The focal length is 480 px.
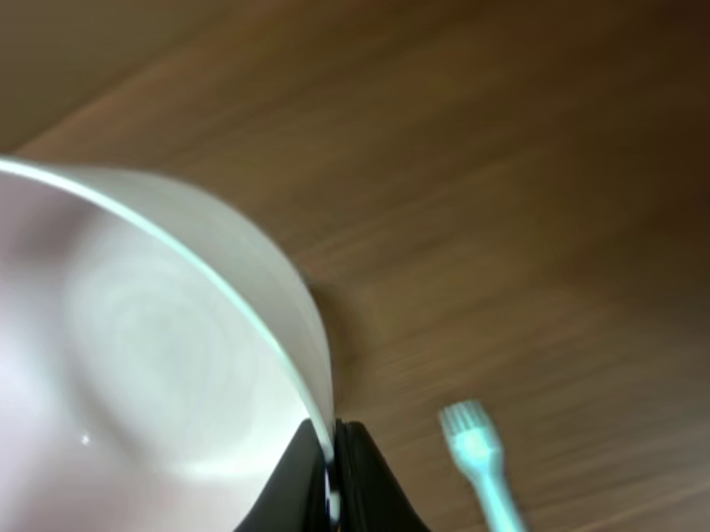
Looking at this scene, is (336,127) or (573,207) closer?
(573,207)

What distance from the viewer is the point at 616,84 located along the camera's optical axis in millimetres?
363

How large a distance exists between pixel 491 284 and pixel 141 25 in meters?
0.37

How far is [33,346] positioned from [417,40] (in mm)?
369

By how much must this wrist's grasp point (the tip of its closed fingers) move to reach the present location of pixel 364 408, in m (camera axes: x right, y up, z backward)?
(0.010, -0.076, -0.279)

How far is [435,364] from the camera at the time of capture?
0.37m

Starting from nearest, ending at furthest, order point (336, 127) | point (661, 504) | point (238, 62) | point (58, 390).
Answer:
1. point (58, 390)
2. point (661, 504)
3. point (336, 127)
4. point (238, 62)

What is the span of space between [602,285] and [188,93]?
0.39m

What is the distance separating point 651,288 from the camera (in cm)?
34.3

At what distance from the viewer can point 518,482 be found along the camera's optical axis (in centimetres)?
34.6

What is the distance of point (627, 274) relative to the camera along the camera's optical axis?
0.35 metres

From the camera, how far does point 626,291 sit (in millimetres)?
346

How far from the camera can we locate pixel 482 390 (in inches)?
14.09

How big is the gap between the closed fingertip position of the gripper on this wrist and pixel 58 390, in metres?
0.10

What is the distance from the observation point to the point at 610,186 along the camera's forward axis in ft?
1.17

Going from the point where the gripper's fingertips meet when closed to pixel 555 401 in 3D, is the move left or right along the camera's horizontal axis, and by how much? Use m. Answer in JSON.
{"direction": "right", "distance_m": 0.146}

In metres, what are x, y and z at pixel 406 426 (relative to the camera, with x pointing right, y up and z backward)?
(0.039, -0.122, -0.366)

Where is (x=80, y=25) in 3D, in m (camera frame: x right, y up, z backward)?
(-0.228, 0.200, -0.389)

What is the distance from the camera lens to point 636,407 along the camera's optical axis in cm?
33.6

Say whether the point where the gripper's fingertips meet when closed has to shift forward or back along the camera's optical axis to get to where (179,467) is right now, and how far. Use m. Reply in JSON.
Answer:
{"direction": "forward", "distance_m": 0.052}

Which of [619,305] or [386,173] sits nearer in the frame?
[619,305]

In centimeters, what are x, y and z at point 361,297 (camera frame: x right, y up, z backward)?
(0.5, -2.5, -38.5)

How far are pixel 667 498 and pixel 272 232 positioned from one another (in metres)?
0.34

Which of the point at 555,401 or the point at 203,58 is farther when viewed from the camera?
the point at 203,58

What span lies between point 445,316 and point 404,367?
5.0cm

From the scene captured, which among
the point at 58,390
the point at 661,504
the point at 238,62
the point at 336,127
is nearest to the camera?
the point at 58,390

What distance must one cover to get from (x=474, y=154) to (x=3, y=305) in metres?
0.33
